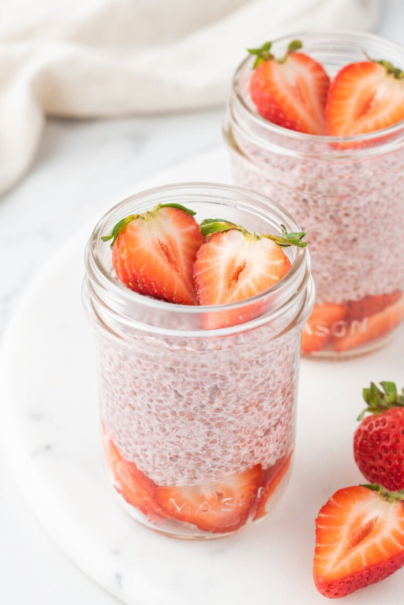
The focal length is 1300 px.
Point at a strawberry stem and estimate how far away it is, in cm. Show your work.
Pixel: (229, 226)
Opposite edges: (199, 226), (306, 241)
Apparent size = sqrt((306 - 199)^2 + (241 - 226)^2) = 108 px
True size ≈ 3.3 cm
Depth = focal length * true size / apparent size = 1300 * 3.3 / 108 = 39.7 cm
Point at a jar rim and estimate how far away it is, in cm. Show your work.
Pixel: (160, 305)
Opposite edges: (85, 257), (309, 262)
Apparent size = sqrt((309 - 85)^2 + (262 - 257)^2) = 224 px
True size ≈ 6.7 cm
Depth = focal length * true size / apparent size = 1300 * 6.7 / 224 = 38.9 cm
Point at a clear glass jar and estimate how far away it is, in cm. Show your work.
Pixel: (197, 379)
Opposite edges: (197, 536), (199, 183)
Apparent size = sqrt((199 - 197)^2 + (536 - 183)^2) = 353 px
True size ≈ 10.9 cm
Depth = focal length * true size / apparent size = 1300 * 10.9 / 353 = 40.1 cm
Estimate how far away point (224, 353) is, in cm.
37.8
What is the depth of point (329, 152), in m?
0.455
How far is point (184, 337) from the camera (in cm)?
37.5
